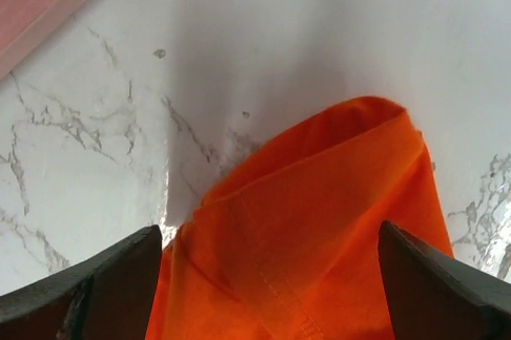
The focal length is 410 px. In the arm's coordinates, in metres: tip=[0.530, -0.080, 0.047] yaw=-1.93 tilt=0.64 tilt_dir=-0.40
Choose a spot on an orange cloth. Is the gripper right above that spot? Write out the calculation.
Orange cloth: pixel (270, 337)
Going straight down, the gripper lands at: (268, 232)
Offset right in the picture ~ 0.000 m
Offset up in the picture ~ -0.053 m
Picture right, in the arm's axes = (cos(yaw), sin(yaw)) = (cos(-1.93), sin(-1.93)) = (-0.352, -0.936)
Picture up, in the arm's axes = (-sin(yaw), cos(yaw)) = (0.936, -0.352)
Move = offset right * picture right + offset up * picture up = 0.000 * (-0.352, -0.936) + (-0.053) * (0.936, -0.352) = (-0.050, 0.019) m
Target = tip + move = (0.530, -0.080) + (-0.050, 0.019) = (0.480, -0.061) m
Length of the move = sqrt((-0.050)**2 + 0.019**2) = 0.053 m
Lined up (within 0.02 m)? 0.053 >= 0.02, so no
